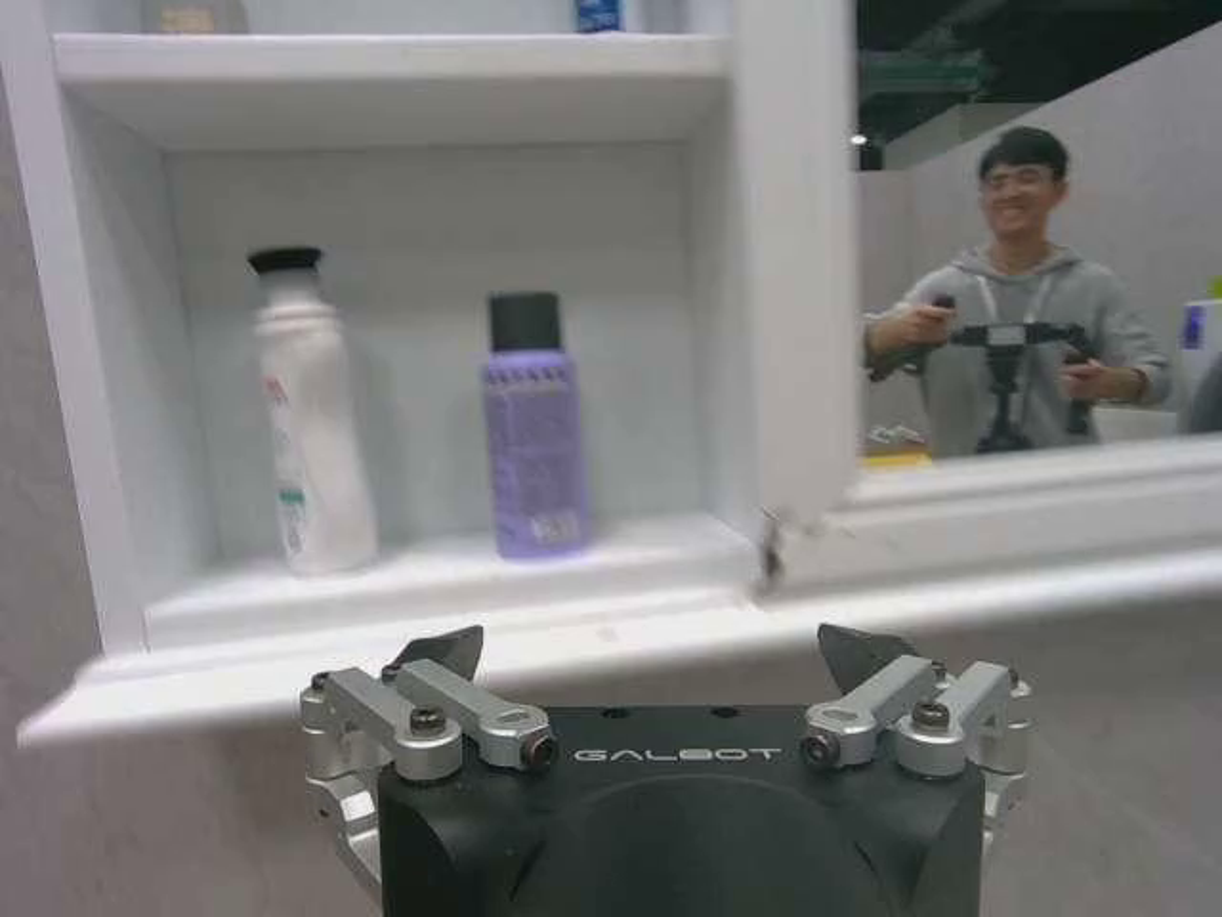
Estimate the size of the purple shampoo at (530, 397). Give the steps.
Real size: about 11.7 cm
Edge pixels: (523, 292), (543, 557)
Size in pixels = sqrt((543 - 523)^2 + (557 - 292)^2) = 266 px
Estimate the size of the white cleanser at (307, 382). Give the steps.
Real size: about 14.0 cm
Edge pixels: (288, 247), (334, 571)
Size in pixels = sqrt((334 - 288)^2 + (571 - 247)^2) = 327 px
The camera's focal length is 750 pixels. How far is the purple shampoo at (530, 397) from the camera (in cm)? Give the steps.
Distance = focal length * real size / size in pixels = 750 * 11.7 / 266 = 33.0 cm
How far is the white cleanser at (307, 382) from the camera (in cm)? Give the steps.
Distance = focal length * real size / size in pixels = 750 * 14.0 / 327 = 32.1 cm
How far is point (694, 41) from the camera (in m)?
0.301
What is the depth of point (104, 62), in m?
0.270
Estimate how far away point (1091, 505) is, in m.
0.332
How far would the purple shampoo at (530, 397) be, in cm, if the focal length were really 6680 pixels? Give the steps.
Distance = focal length * real size / size in pixels = 6680 * 11.7 / 266 = 293.8 cm
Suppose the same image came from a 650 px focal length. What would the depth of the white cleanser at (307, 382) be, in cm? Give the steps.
Distance = focal length * real size / size in pixels = 650 * 14.0 / 327 = 27.8 cm
